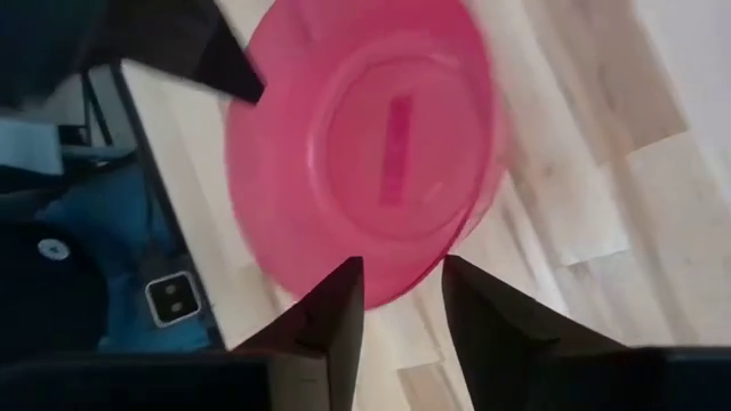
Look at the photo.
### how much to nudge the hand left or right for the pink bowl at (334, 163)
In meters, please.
Best guess: 0.030 meters to the left.

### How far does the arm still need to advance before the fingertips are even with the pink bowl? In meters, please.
Looks like 0.078 meters.

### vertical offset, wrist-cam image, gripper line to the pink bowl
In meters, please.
Go 0.013 meters up.

